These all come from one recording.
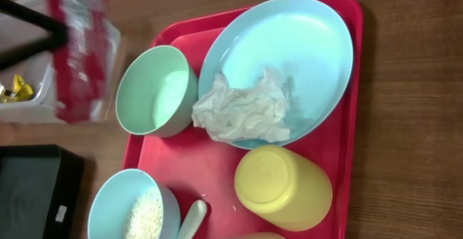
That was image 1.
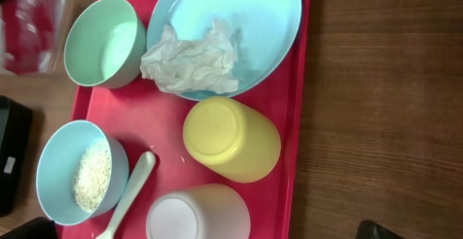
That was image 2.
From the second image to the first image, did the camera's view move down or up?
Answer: up
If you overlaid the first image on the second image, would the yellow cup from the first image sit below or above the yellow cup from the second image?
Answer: below
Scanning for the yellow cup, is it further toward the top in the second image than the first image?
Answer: yes
